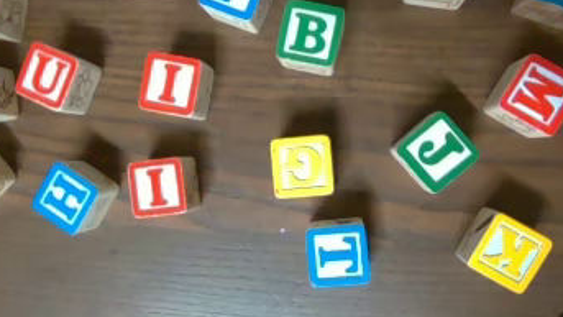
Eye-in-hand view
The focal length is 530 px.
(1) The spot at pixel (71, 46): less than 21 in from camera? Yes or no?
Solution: yes
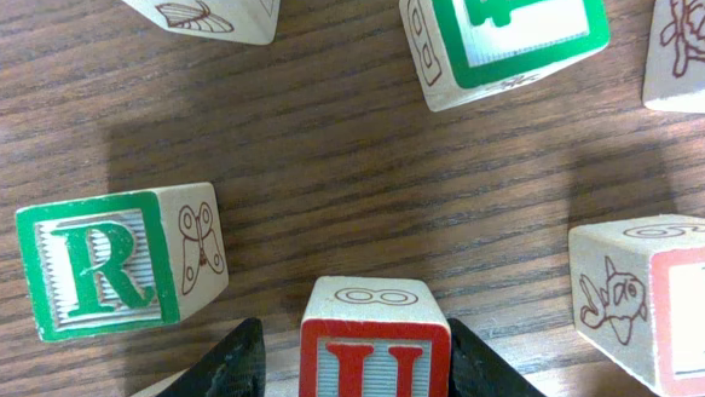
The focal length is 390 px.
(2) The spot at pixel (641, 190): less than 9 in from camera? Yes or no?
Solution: yes
